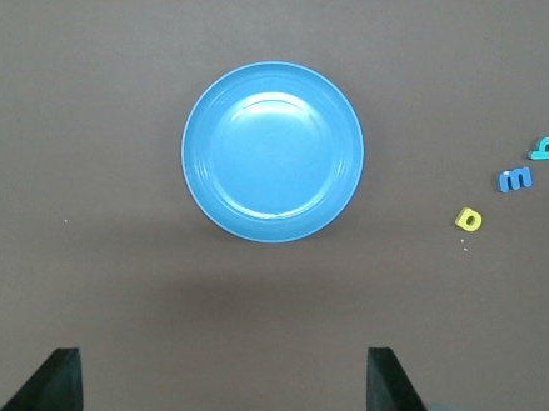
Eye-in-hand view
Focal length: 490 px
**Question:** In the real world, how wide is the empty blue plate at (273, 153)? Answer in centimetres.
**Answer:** Approx. 20 centimetres.

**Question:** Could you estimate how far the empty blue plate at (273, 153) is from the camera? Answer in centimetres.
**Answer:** Approx. 54 centimetres.

